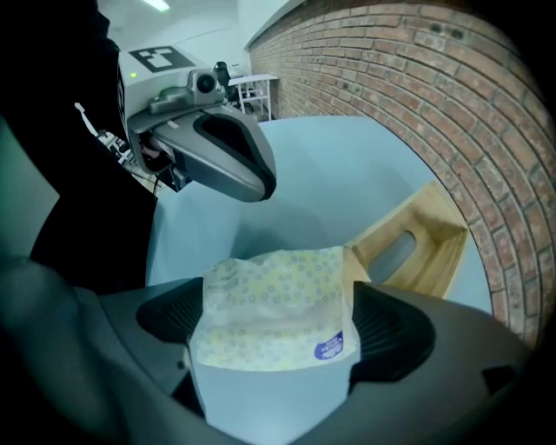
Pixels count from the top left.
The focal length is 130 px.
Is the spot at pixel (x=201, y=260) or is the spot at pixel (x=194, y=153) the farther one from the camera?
The spot at pixel (x=201, y=260)
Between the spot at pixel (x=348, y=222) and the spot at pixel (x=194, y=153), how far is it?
Around 225 mm
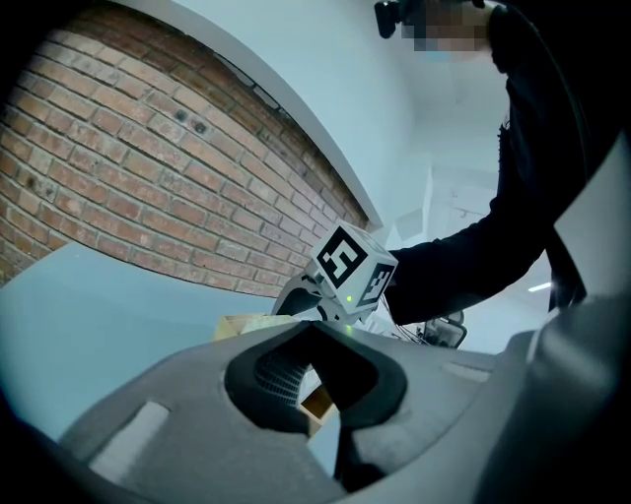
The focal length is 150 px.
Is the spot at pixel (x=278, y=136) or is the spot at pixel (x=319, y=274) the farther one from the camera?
The spot at pixel (x=278, y=136)
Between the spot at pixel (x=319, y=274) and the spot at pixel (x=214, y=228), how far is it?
Around 400 mm
